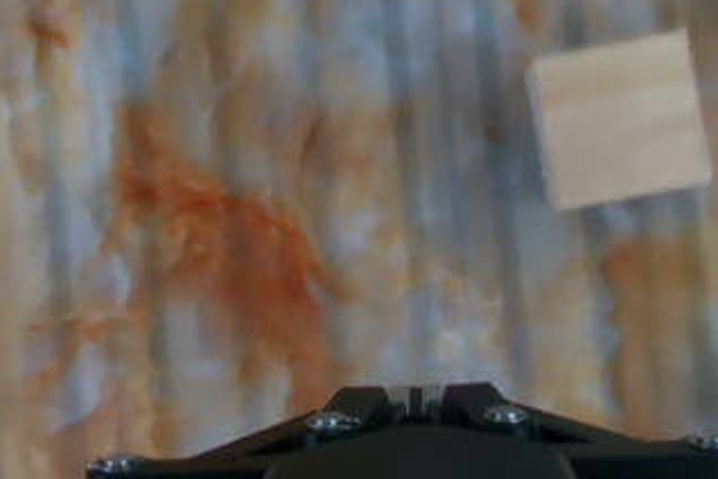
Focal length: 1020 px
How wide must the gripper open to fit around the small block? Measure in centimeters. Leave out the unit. 6.1
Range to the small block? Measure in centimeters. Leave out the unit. 39.4
